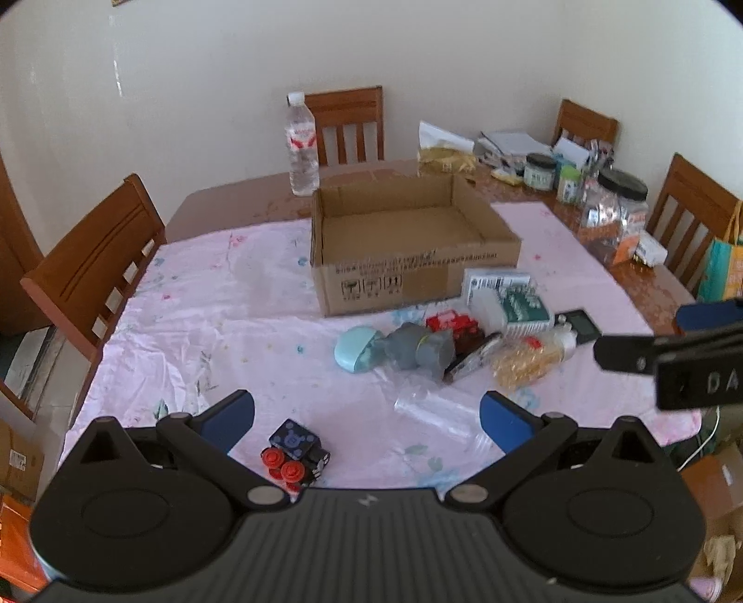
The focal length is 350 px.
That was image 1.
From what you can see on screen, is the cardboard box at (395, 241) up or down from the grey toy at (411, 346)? Up.
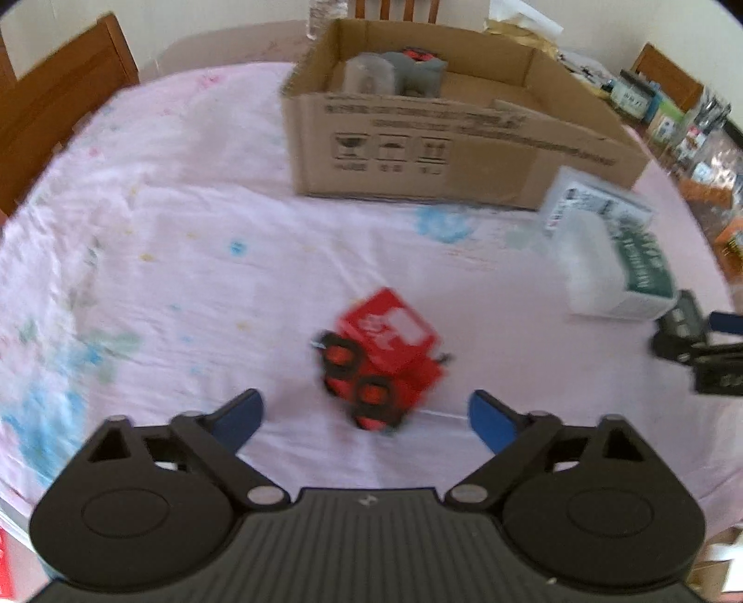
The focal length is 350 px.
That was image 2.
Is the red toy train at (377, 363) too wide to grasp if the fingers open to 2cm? Yep.
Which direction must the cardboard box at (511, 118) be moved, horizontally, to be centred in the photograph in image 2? Left.
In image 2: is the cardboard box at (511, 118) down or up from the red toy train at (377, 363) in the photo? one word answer Up.
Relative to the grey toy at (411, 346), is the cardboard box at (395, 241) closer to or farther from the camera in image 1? Farther.
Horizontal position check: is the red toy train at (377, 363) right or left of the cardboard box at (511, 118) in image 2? Left.
